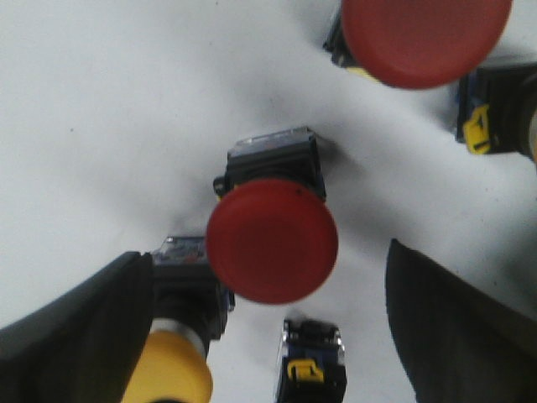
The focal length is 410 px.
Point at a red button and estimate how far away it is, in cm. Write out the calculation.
Position in the image: (271, 239)
Opposite edges: (205, 241), (336, 241)
Apparent size = 336 - 205 = 131 px
Real size ~ 3.8 cm
Depth = focal length * real size / apparent size = 410 * 3.8 / 131 = 11.9 cm
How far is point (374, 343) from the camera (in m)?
0.219
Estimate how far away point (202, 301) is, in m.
0.167
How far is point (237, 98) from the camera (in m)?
0.179
